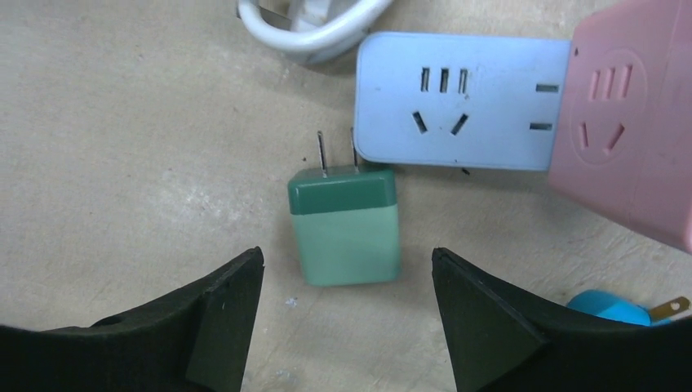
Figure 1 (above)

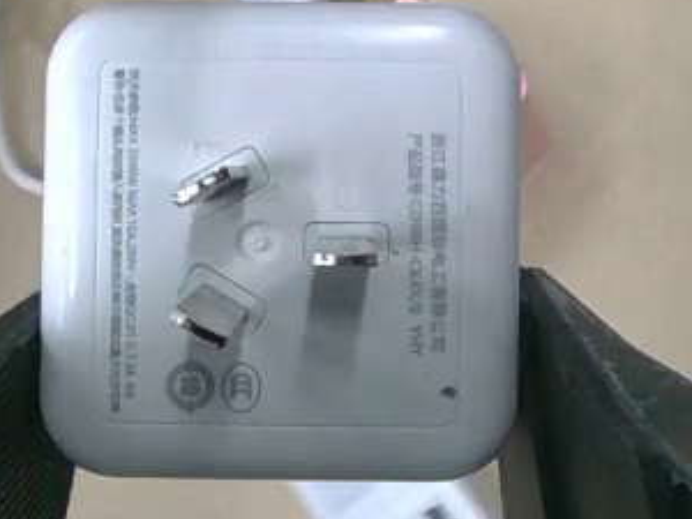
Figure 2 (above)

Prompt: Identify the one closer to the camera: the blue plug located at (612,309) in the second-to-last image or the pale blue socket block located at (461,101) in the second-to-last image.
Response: pale blue socket block

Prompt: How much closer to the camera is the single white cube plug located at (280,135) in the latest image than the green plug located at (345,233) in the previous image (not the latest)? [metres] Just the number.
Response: 0.02

